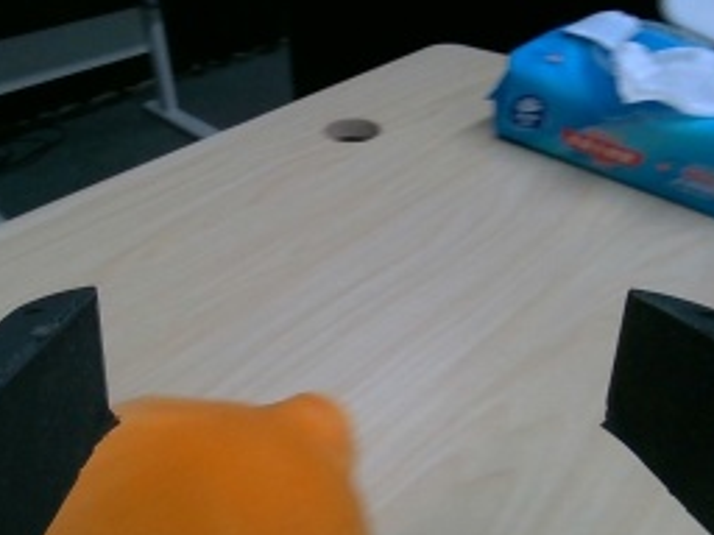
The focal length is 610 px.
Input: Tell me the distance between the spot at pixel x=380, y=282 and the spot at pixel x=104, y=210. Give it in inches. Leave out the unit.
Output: 8.5
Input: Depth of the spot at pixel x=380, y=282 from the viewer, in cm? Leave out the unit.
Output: 36.7
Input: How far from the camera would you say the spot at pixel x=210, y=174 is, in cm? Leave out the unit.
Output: 47.3
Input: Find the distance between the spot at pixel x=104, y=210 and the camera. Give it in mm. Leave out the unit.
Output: 432
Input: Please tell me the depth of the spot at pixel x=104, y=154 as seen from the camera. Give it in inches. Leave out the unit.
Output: 80.3
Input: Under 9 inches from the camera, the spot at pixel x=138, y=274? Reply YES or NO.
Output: NO
